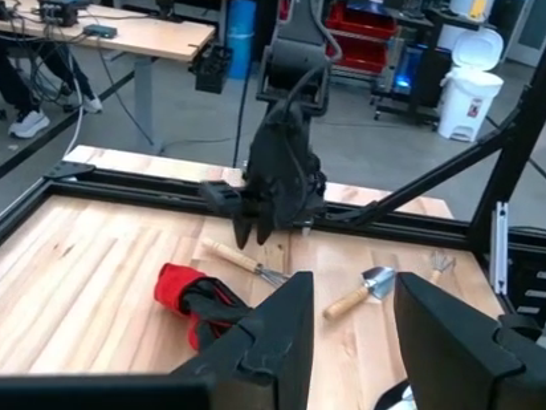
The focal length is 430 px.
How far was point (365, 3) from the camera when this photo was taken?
430.1cm

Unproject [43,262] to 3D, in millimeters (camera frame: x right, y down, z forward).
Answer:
(-300, 75, 592)

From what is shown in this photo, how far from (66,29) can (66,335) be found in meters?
1.802

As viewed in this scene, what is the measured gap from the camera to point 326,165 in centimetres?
301.4

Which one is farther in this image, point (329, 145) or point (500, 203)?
point (329, 145)

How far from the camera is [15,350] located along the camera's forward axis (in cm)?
47.0

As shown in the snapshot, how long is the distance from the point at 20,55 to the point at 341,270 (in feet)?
8.290

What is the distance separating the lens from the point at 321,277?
63.1 cm

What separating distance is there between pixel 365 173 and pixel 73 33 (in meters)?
1.902

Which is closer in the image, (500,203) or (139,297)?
(139,297)

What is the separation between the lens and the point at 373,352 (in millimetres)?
520

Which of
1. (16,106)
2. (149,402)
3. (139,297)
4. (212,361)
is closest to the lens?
(149,402)

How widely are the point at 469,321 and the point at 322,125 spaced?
369.8cm

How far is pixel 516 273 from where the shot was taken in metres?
0.750

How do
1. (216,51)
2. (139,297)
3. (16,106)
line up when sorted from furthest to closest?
(16,106) > (216,51) > (139,297)

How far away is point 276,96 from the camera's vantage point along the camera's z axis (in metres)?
0.497

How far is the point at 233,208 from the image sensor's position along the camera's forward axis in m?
0.520

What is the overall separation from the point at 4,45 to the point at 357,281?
8.411ft

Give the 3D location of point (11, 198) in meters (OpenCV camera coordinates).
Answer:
(-1.251, -0.029, 2.193)

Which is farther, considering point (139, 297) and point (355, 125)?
point (355, 125)

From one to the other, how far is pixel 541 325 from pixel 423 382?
0.908 meters

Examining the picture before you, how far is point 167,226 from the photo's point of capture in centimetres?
69.6

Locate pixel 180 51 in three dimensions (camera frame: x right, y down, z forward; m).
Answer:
(-0.397, -0.673, 1.953)
